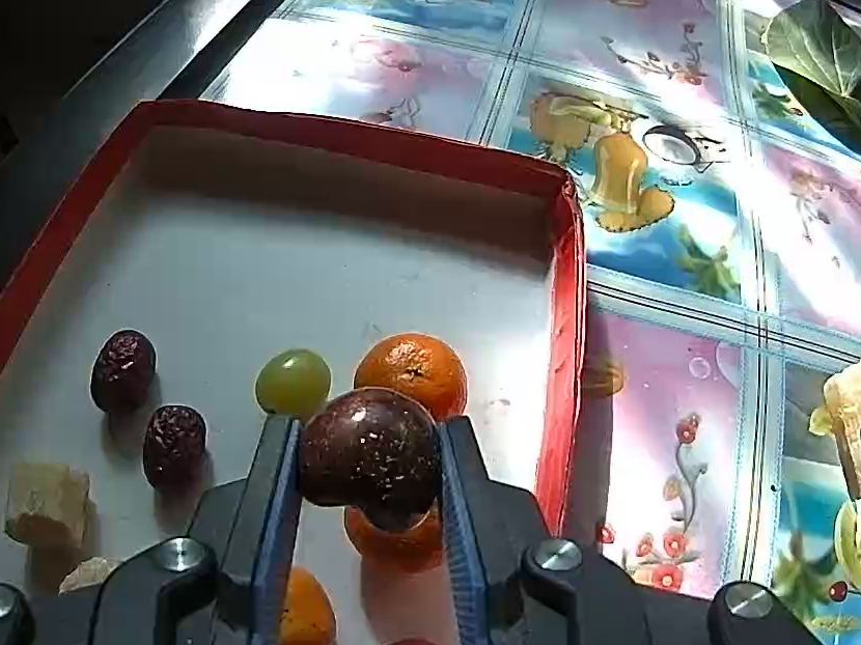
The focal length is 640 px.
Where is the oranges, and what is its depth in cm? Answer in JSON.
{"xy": [412, 372], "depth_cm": 19.3}
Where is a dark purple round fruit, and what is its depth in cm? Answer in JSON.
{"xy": [369, 456], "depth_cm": 10.9}
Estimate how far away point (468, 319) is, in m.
0.241
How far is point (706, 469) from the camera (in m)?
0.204
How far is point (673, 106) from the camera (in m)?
0.330
